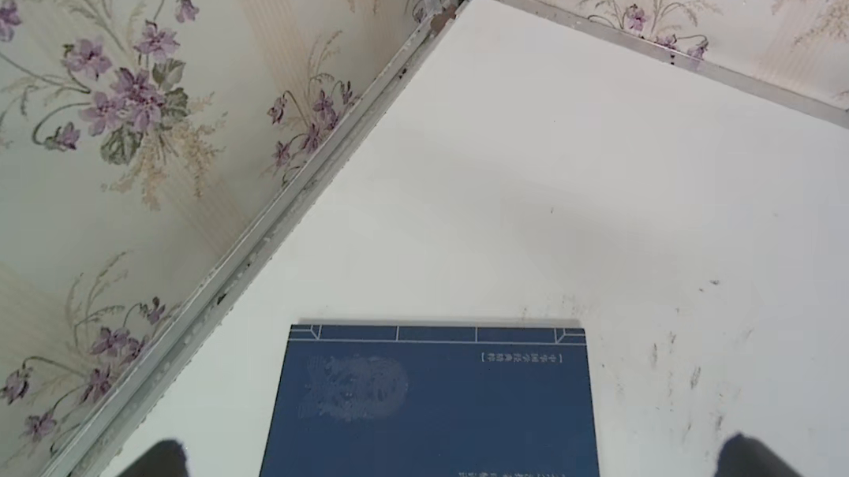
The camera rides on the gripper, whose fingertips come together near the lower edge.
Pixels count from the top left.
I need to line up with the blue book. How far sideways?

Just about 2.0 centimetres to the left.

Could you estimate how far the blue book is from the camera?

Roughly 28.3 centimetres.

